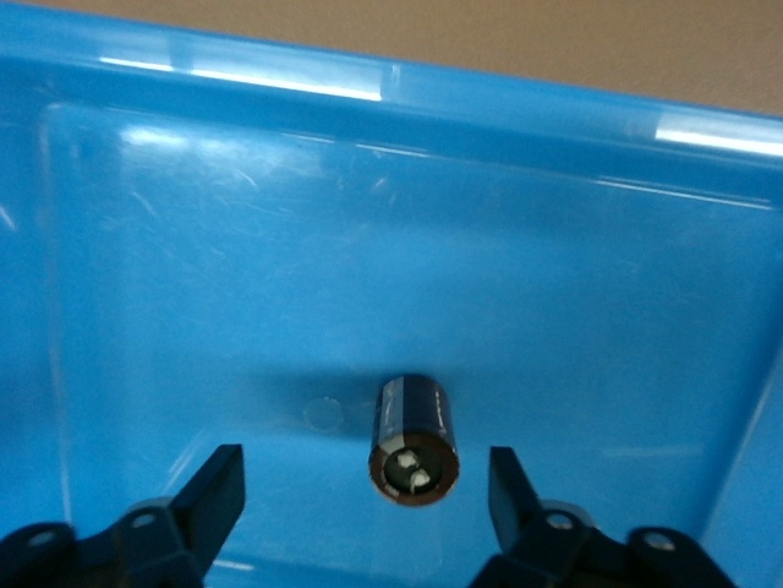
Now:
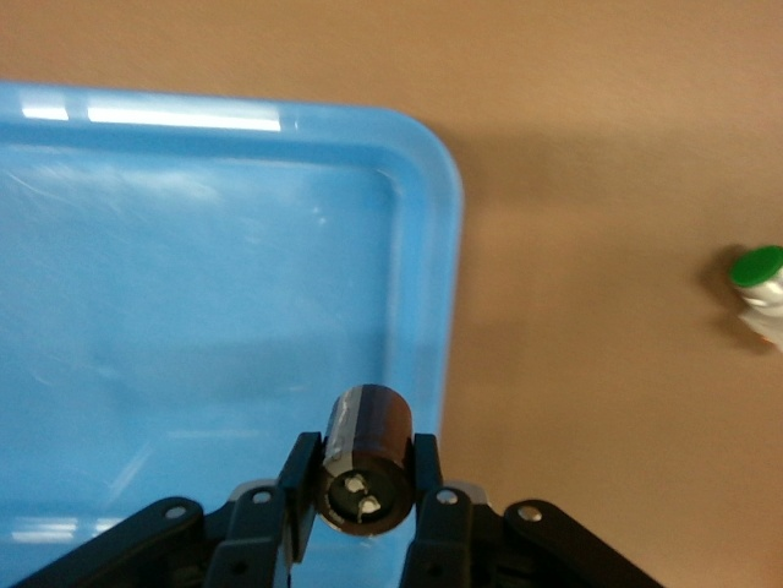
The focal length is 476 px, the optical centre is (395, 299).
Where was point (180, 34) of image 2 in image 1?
[599, 18]
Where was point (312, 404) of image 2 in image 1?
[628, 487]
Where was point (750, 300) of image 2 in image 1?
out of view
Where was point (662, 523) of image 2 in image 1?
out of view
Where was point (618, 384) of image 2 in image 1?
out of view
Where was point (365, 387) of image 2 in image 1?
moved
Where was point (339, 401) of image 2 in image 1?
moved
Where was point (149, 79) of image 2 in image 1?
[544, 72]
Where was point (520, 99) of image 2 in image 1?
out of view
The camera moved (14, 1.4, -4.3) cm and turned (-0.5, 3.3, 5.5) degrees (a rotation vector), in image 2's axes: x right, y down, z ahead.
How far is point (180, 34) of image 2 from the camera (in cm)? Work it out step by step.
Same point in image 1: (599, 18)
Lens distortion: small
With the camera's turn undone = (599, 18) rotated by (0.5, -3.3, -5.5) degrees = (541, 2)
Parallax in x = 541 - 180 = 361 px
Pixels from centre = 541 - 395 = 146 px
Depth = (focal length × move right - pixels from centre × move ahead) / parallax = (476 × 14 - 146 × (-4.3)) / 361 = (6664 - (-627.8)) / 361 = 7291.8 / 361 = 20.2 cm
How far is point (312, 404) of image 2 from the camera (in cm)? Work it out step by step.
Same point in image 1: (628, 487)
Lens distortion: small
With the camera's turn undone = (628, 487) rotated by (0.5, -3.3, -5.5) degrees = (610, 456)
Parallax in x = 610 - 312 = 298 px
Pixels from centre = 610 - 395 = 215 px
Depth = (focal length × move right - pixels from centre × move ahead) / parallax = (476 × 14 - 215 × (-4.3)) / 298 = (6664 - (-924.5)) / 298 = 7588.5 / 298 = 25.5 cm
